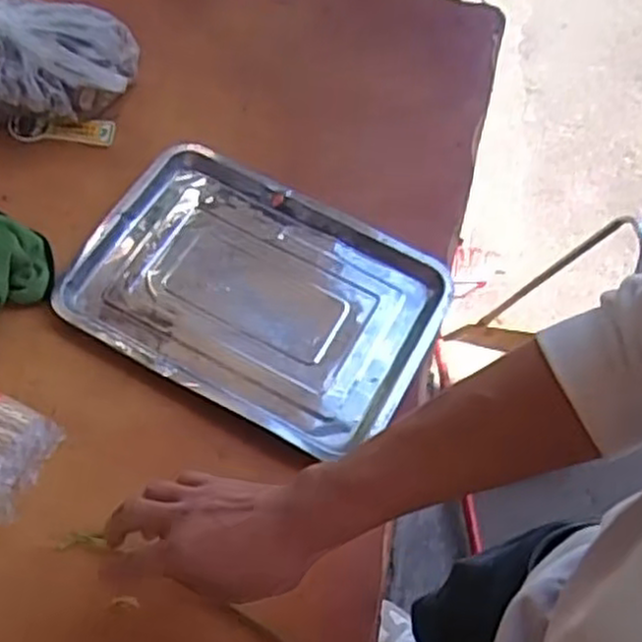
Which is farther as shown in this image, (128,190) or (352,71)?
(352,71)

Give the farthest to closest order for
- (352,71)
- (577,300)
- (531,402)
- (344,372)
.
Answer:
(577,300) → (352,71) → (344,372) → (531,402)

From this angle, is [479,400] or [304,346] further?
[304,346]

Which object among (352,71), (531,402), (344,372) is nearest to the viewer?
(531,402)

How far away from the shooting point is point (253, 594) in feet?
1.656

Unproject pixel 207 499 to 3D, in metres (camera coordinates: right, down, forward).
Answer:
(-0.081, 0.128, 0.526)

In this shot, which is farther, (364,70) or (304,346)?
(364,70)

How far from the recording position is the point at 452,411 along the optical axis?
478 millimetres

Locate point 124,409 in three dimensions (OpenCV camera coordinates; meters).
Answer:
(-0.180, 0.081, 0.674)

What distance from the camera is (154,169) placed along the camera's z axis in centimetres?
80.9

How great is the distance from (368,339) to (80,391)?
0.282 metres

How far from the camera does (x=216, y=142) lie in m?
0.898

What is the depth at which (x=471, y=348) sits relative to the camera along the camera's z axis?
1630mm

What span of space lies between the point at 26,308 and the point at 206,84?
0.359 meters

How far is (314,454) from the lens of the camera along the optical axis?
677 millimetres

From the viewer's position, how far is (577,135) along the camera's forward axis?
1.994 m

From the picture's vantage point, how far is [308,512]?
1.595 ft

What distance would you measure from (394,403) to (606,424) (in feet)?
0.795

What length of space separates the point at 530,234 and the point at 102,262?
127.6 cm

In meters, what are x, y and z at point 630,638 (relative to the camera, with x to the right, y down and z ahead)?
(0.142, 0.148, 0.356)

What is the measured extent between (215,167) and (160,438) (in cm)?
31.5

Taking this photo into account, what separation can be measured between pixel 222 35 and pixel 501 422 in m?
0.631

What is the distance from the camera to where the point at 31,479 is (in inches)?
24.52
